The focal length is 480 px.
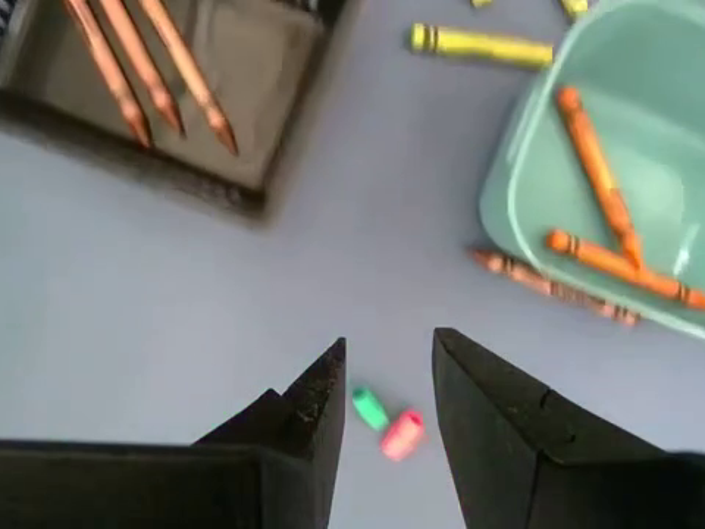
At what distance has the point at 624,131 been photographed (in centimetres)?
23.1

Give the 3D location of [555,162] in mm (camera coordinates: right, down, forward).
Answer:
(96, -49, 230)

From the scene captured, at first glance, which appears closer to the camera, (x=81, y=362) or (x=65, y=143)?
(x=65, y=143)

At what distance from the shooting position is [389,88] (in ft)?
0.733

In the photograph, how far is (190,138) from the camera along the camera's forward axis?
21.3 centimetres

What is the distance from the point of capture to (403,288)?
23.1 centimetres

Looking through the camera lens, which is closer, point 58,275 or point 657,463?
point 657,463

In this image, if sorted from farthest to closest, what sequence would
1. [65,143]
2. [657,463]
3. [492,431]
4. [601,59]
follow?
1. [601,59]
2. [65,143]
3. [492,431]
4. [657,463]

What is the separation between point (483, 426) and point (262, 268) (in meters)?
0.165

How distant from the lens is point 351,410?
232 millimetres

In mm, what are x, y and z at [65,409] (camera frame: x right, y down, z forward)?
(-137, 69, 219)

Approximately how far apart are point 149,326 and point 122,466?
20.2 cm

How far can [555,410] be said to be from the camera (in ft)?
0.219

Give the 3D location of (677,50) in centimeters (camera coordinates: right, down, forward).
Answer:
(12.6, -8.3, 18.8)

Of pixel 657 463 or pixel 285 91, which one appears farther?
pixel 285 91

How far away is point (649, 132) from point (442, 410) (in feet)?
0.682

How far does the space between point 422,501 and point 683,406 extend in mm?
143

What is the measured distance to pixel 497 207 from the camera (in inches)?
7.47

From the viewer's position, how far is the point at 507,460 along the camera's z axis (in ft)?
0.214

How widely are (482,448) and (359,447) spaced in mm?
172

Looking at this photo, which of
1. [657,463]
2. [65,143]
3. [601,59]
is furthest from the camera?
[601,59]

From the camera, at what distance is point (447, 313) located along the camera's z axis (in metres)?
0.233

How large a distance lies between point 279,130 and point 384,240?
7.0 cm
